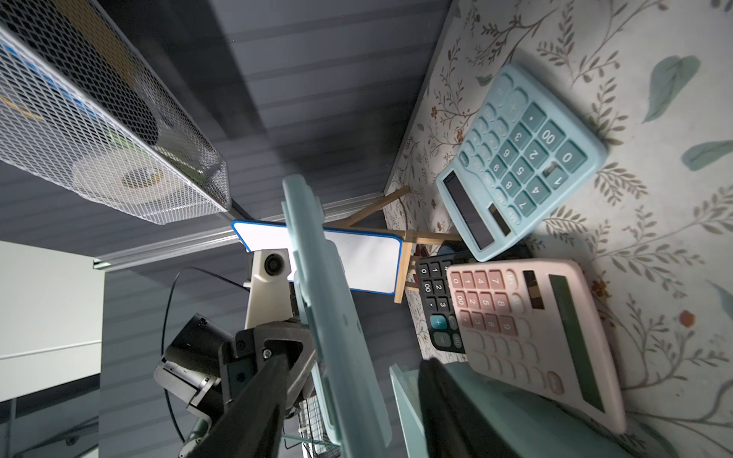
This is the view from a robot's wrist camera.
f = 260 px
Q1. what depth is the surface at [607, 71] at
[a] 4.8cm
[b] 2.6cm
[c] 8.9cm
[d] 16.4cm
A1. [d] 16.4cm

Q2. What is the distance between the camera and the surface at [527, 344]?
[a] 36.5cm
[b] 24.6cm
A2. [b] 24.6cm

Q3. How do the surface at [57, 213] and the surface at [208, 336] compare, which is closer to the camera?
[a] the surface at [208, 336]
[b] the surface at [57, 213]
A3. [a] the surface at [208, 336]

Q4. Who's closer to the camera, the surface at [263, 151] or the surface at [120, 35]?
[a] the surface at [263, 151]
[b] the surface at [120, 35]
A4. [b] the surface at [120, 35]

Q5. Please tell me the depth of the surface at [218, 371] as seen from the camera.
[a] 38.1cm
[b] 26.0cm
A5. [b] 26.0cm

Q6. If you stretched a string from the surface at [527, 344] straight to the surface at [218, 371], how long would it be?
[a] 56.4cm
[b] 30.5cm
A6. [b] 30.5cm

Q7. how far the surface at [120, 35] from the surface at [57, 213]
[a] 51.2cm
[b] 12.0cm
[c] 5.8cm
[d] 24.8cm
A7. [a] 51.2cm

